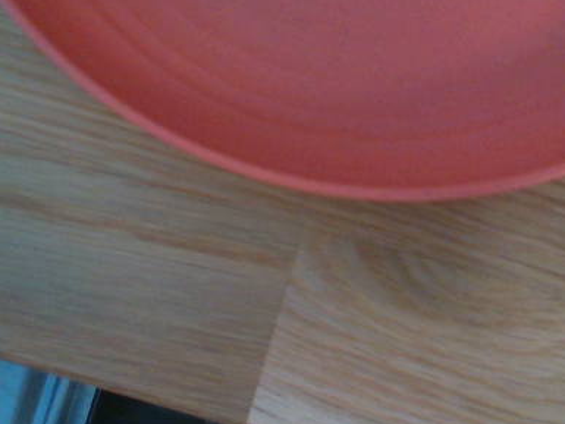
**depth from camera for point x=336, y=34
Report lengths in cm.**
20.5 cm

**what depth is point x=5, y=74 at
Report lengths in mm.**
212 mm

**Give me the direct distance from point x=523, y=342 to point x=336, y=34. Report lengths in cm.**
8.5 cm

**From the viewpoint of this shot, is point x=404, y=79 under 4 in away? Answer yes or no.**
No

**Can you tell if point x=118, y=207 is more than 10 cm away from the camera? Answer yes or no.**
Yes

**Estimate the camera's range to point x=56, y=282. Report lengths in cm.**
21.3 cm

